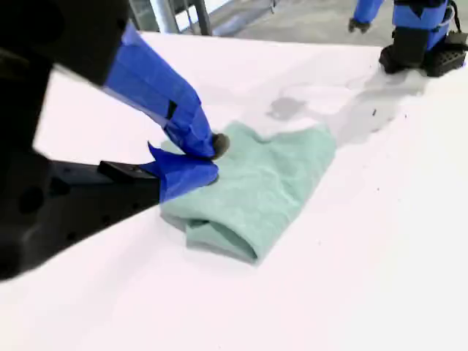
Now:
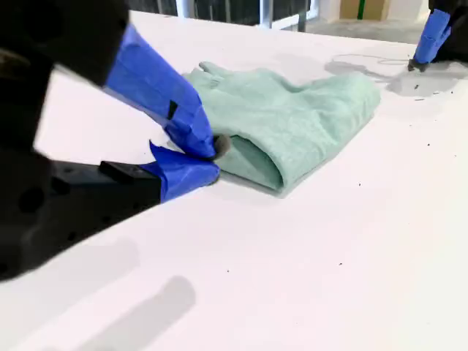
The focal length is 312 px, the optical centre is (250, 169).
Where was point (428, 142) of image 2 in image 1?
[380, 187]
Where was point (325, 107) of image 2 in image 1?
[289, 171]
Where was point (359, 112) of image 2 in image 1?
[318, 168]
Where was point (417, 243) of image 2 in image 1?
[360, 301]
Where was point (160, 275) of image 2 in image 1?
out of view
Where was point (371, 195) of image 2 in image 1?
[328, 255]
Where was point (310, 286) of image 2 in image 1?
out of view
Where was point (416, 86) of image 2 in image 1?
[374, 112]
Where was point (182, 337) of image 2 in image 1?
out of view
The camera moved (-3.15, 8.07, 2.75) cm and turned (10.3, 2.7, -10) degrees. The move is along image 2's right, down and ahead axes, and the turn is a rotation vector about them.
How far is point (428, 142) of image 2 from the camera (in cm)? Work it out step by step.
In image 1: (380, 187)
Lens distortion: small
Without the rotation = (380, 187) rotated by (-10.3, -2.7, 10) degrees = (357, 265)
Disparity in y = 265 - 142 = 123 px
Pixels from centre = 265 - 169 = 96 px
Depth = (focal length · move down - pixels from centre · move ahead) / disparity = (312 · 8.07 - 96 · 2.75) / 123 = (2517.84 - 264) / 123 = 2253.84 / 123 = 18.3 cm
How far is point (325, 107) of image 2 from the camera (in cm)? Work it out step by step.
In image 1: (289, 171)
Lens distortion: too large to triangulate
Estimated depth ≈ 17.9 cm
